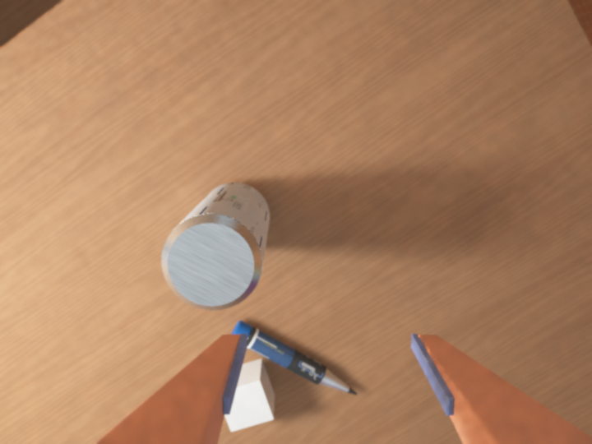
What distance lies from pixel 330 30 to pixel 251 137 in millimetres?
98

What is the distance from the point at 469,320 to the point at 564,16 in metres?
0.243

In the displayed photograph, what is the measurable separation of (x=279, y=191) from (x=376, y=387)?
0.188 m

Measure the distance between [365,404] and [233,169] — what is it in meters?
0.229

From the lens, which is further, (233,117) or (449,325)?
(449,325)

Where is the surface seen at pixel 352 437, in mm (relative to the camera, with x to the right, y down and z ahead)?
(49, 188, 428)

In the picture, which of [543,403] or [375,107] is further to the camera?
[543,403]

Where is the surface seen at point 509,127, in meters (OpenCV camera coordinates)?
(0.164, -0.073, 0.375)

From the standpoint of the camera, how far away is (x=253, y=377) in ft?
1.258

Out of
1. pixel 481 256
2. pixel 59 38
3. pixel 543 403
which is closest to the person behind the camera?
pixel 59 38

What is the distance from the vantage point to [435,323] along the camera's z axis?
40.8 centimetres

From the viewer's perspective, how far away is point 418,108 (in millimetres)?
371

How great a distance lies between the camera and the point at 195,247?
25.2 centimetres

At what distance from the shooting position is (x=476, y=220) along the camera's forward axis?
0.390 meters

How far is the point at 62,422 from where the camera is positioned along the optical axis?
1.375 ft

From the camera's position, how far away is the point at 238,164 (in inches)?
14.84

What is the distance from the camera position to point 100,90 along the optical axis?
363 millimetres
